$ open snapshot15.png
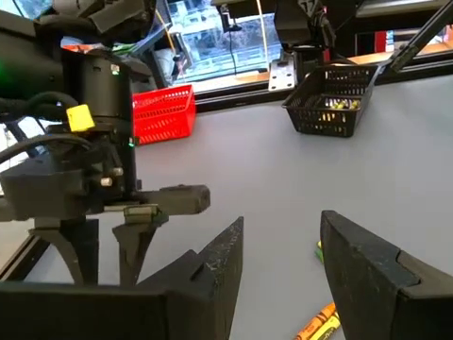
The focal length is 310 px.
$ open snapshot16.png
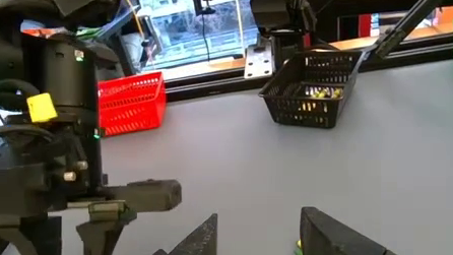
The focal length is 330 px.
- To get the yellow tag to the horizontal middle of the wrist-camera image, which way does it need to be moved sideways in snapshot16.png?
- right
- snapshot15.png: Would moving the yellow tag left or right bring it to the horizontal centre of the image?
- right
